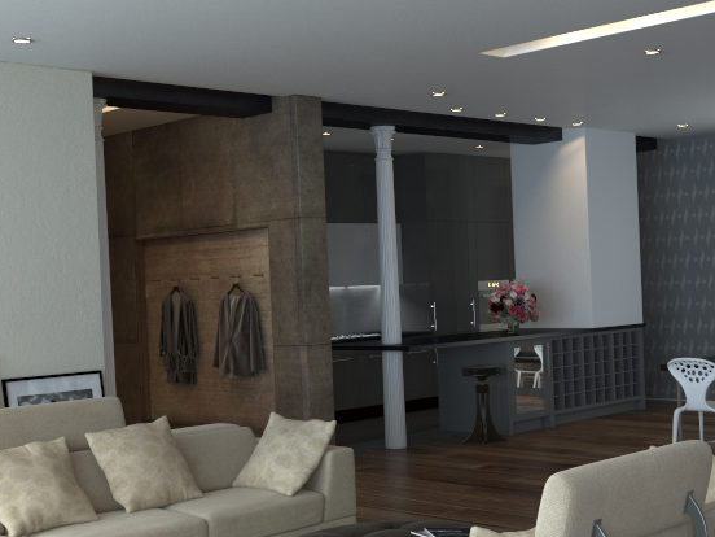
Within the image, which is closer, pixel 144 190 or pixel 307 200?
pixel 307 200

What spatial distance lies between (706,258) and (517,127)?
2963mm

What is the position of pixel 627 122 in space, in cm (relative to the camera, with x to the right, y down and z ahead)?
(272, -146, 1148)

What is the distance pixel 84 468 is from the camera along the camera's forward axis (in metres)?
5.89

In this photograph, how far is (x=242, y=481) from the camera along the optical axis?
636 cm

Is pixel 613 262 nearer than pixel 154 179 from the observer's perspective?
No

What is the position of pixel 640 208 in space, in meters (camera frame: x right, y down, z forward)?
(3.32, -0.71, 13.35)

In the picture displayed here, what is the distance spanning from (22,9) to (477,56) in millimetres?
3061

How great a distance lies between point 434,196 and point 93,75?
596 cm

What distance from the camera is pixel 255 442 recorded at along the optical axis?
6649 mm

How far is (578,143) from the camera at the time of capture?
1178cm

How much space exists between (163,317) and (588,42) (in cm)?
488

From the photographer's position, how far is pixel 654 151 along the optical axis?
1319 cm

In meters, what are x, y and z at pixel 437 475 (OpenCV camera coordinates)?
(0.61, 1.59, 8.77)

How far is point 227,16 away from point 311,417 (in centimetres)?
369

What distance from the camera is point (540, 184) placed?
12.1 meters

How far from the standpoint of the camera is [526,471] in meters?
8.75

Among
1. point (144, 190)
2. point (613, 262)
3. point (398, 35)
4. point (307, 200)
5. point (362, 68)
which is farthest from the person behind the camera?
point (613, 262)

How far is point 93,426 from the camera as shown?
6053mm

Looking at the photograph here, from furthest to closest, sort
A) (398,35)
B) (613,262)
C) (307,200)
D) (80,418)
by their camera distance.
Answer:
(613,262) > (307,200) > (398,35) > (80,418)

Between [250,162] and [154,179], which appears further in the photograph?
[154,179]

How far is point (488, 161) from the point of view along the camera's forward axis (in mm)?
14151

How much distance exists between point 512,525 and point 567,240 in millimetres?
5523
